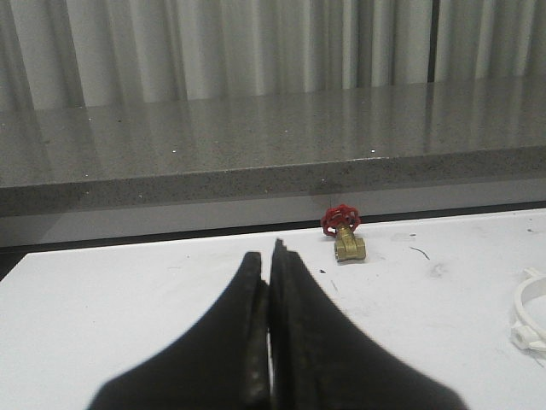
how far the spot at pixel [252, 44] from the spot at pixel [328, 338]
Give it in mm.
1113 mm

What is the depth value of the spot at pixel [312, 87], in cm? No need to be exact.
116 cm

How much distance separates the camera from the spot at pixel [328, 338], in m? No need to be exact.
0.07 m

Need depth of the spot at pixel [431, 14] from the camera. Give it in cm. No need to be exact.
111 cm

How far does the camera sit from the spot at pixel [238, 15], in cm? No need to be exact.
111 cm

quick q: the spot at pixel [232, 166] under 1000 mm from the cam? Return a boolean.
true

